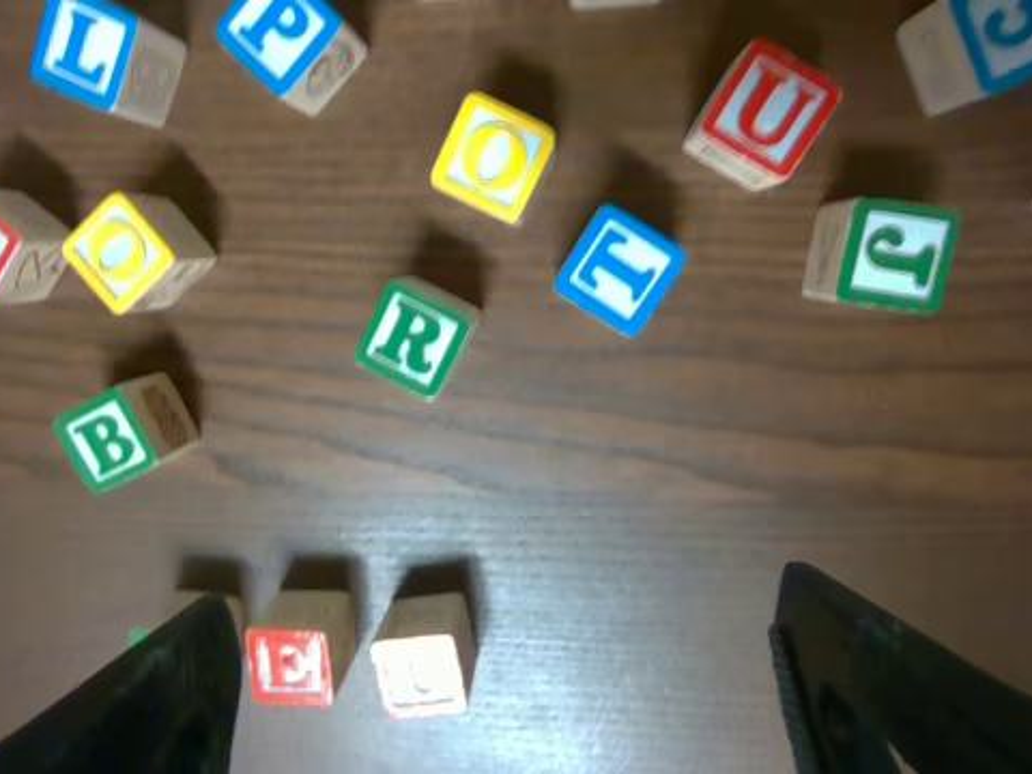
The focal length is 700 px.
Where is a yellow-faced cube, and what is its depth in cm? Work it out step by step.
Position in the image: (136, 248)
Opposite edges: (96, 294), (180, 210)
Apparent size = sqrt((180 - 96)^2 + (294 - 210)^2) = 119 px
Real size: about 4.0 cm
Depth = focal length * real size / apparent size = 700 * 4.0 / 119 = 23.5 cm
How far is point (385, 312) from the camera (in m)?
0.221
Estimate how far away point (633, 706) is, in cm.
26.9
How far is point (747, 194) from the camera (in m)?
0.231
